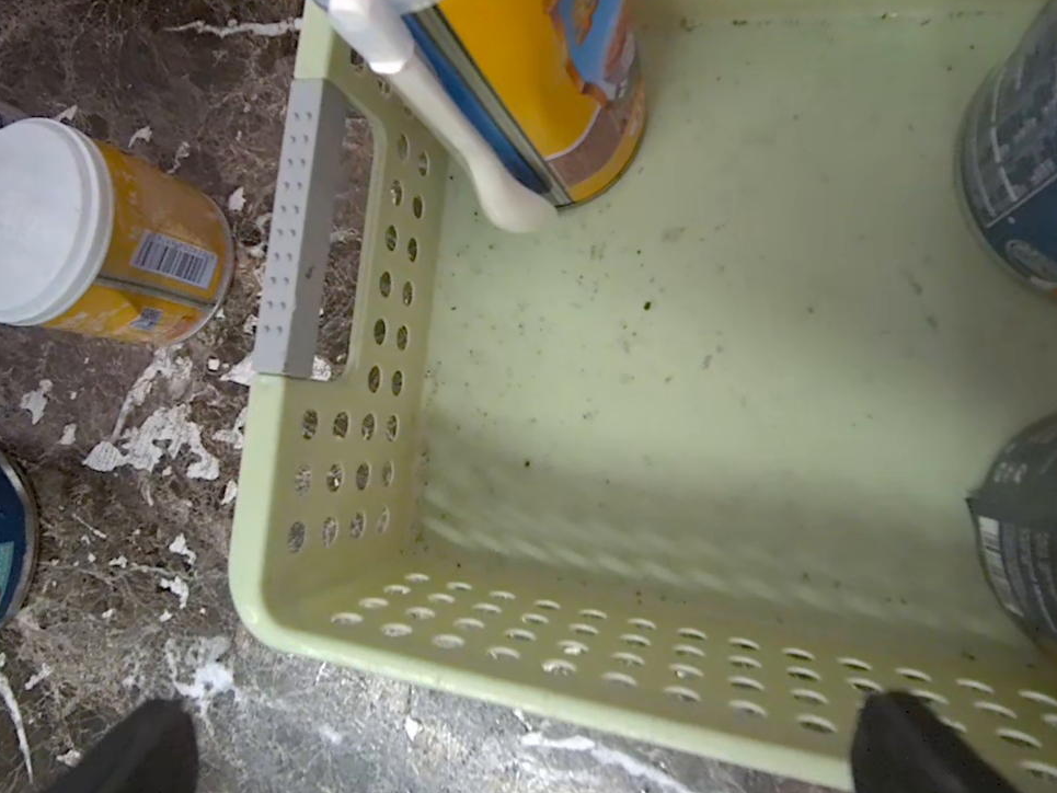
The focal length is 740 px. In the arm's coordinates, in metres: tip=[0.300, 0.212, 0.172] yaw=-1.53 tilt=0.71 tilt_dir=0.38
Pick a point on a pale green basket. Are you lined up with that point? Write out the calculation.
Pale green basket: at (606, 505)
Spot straight below the gripper: (651, 586)
Gap right in the picture ≈ -0.015 m
Gap up in the picture ≈ 0.025 m
Picture right, in the arm's axes = (cos(yaw), sin(yaw)) = (cos(-1.53), sin(-1.53)) = (0.041, -0.999)
Picture up, in the arm's axes = (-sin(yaw), cos(yaw)) = (0.999, 0.041)
Move = gap right × picture right + gap up × picture up = -0.015 × (0.041, -0.999) + 0.025 × (0.999, 0.041) = (0.024, 0.016) m
Goal = tip + move = (0.300, 0.212) + (0.024, 0.016) = (0.324, 0.228) m
Length of the move = √(0.024² + 0.016²) = 0.029 m
Lined up (within 0.02 m)? 0.029 ≥ 0.02, so no
